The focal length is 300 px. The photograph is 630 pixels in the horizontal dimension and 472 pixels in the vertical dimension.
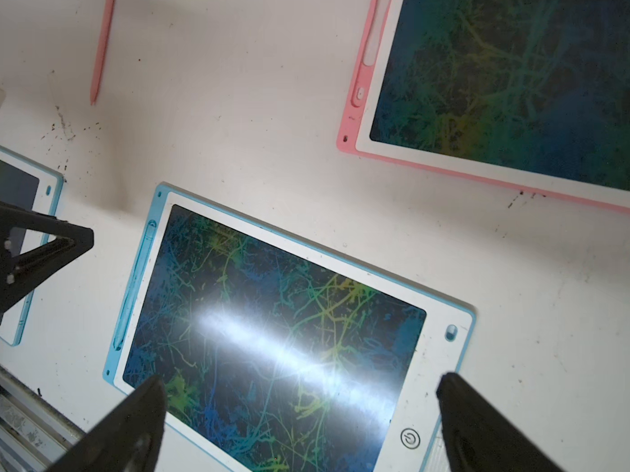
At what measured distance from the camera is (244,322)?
25.4 centimetres

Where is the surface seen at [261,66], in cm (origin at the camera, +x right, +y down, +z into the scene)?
(-4.7, -13.8, 25.5)

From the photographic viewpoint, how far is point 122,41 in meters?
0.291

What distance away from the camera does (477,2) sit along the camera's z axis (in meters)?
0.214

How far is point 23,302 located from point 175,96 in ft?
0.904

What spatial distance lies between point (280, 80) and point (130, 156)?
166 millimetres

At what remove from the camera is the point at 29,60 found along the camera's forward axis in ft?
1.058

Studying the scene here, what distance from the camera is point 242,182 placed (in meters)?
0.258

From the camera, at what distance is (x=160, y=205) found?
0.275 m

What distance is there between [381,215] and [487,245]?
2.81 inches

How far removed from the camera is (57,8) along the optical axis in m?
0.314

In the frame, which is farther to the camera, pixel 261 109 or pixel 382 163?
pixel 261 109

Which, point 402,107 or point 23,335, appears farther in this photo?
point 23,335

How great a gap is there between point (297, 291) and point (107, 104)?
0.878 ft

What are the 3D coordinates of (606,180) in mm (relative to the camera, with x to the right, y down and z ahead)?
(177, -32, 196)

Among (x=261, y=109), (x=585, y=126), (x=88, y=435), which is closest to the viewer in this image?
(x=88, y=435)

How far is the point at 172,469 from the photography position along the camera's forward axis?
0.270m
